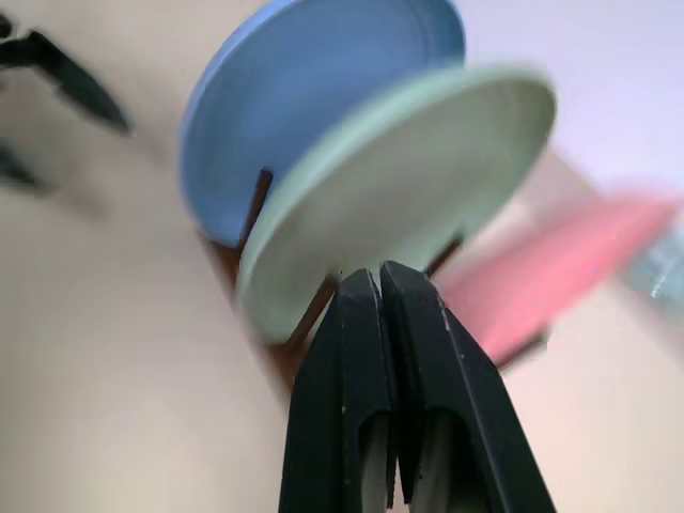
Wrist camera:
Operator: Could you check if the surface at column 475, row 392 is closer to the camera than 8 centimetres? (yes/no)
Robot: Yes
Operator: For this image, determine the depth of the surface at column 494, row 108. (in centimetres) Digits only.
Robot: 17.1
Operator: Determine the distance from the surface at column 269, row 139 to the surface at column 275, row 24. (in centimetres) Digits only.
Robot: 7.0
